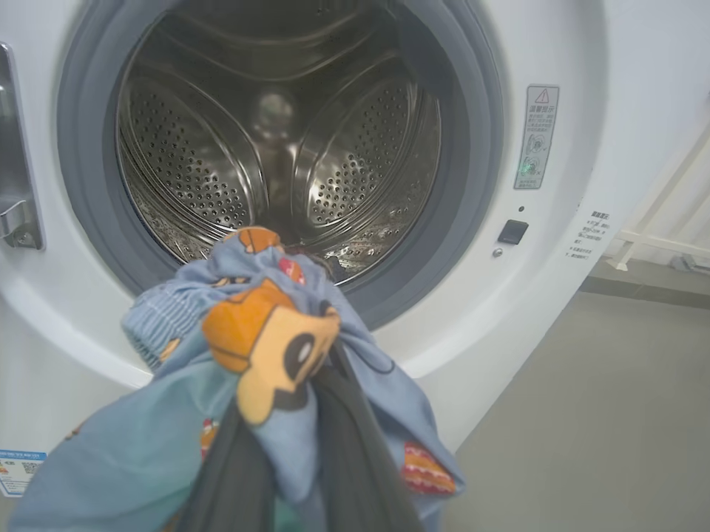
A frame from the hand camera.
1. Could you estimate how far point column 511, row 119 is from the camera? Use a full sentence.
The z-distance from the camera to point column 511, row 119 is 26.5 cm.
2. camera to point column 454, row 216 distance pls
Use a full sentence.
Along the camera's viewing axis, point column 454, row 216 is 30.4 cm out.
3. I want to know how far point column 66, row 375 is from point column 250, row 95. Use a full sentence.
The straight-line distance between point column 66, row 375 and point column 250, row 95 is 40.2 cm.
4. What's the as-the-crow-flies distance from point column 511, row 119 to point column 570, row 326? Use a full sentence.
Between point column 511, row 119 and point column 570, row 326, the distance is 104.2 cm.
5. Find out if point column 570, row 326 is farther than 80 cm from the camera
(yes/no)
yes
6. Is point column 82, row 125 in front of point column 685, row 185, as seen from the camera? (yes/no)
yes
